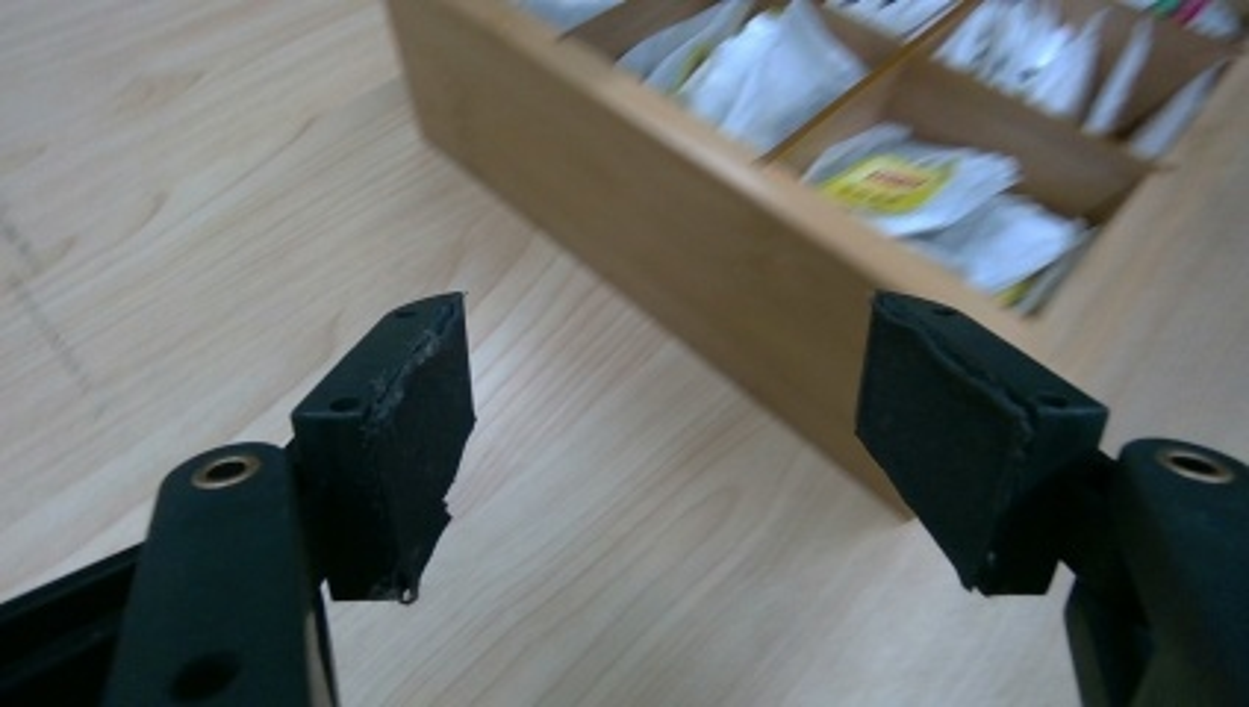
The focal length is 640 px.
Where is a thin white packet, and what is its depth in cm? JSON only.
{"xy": [911, 184], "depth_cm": 16.4}
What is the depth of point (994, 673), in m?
0.16
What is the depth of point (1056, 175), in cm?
16.9
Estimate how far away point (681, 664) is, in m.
0.16
